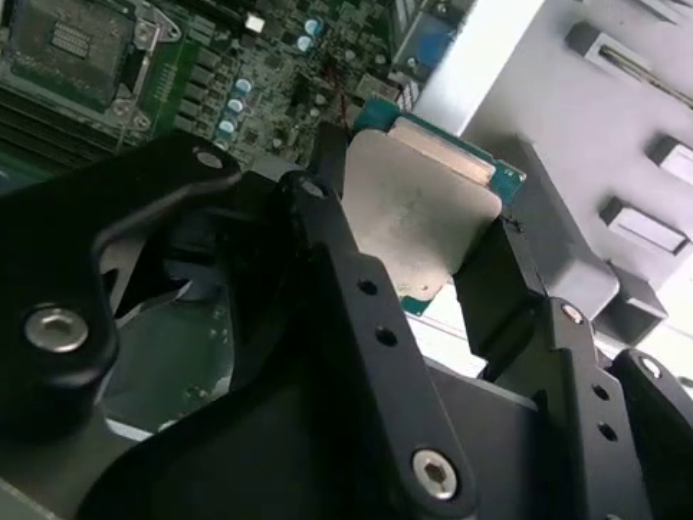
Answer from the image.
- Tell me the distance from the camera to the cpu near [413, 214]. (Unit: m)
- 0.143 m
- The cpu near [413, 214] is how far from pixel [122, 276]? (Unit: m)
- 0.075 m
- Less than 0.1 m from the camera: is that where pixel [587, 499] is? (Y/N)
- Y
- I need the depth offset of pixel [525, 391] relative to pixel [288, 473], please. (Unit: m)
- 0.037 m
